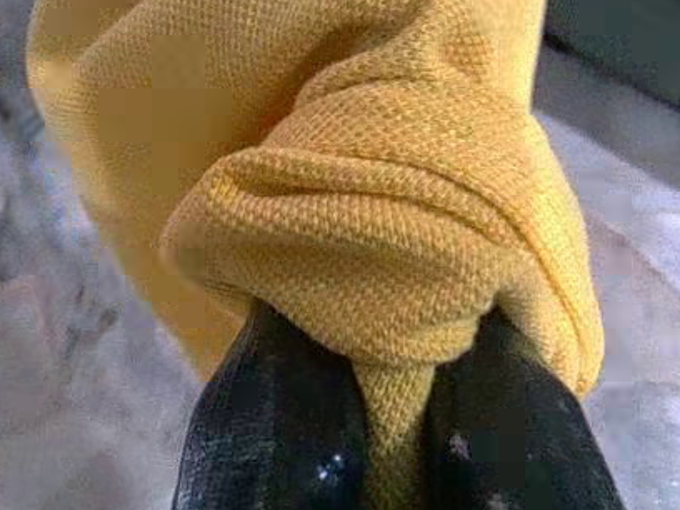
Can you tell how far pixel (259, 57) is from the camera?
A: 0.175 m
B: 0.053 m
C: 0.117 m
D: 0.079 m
D
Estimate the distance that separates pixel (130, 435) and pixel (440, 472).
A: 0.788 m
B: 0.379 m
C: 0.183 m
A
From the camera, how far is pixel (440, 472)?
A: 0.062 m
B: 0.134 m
A
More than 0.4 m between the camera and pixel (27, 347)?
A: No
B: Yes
B
